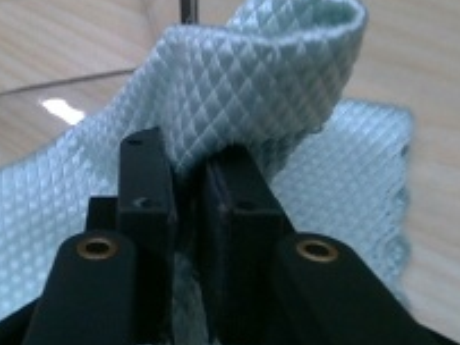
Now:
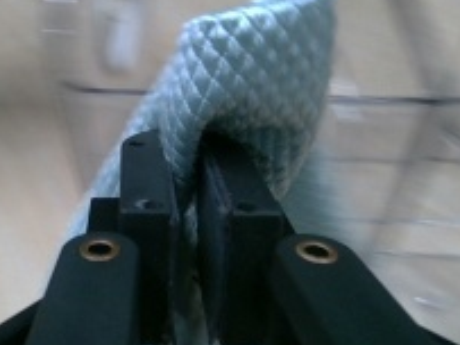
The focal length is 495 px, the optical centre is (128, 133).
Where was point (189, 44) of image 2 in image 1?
moved
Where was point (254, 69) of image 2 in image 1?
moved
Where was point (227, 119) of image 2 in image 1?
moved
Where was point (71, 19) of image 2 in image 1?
out of view
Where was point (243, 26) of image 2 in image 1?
moved
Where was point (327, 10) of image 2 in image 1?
moved
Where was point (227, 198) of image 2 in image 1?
on the gripper
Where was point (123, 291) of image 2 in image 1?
on the gripper
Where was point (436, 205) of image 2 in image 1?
out of view
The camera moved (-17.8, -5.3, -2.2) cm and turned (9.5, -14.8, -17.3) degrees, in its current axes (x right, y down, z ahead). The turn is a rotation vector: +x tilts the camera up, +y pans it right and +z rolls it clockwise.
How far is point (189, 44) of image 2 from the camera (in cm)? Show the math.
Same point in image 1: it moved, so can't triangulate
Estimated depth ≈ 8.6 cm
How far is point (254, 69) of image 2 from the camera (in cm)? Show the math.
Same point in image 1: it moved, so can't triangulate
Estimated depth ≈ 8.3 cm
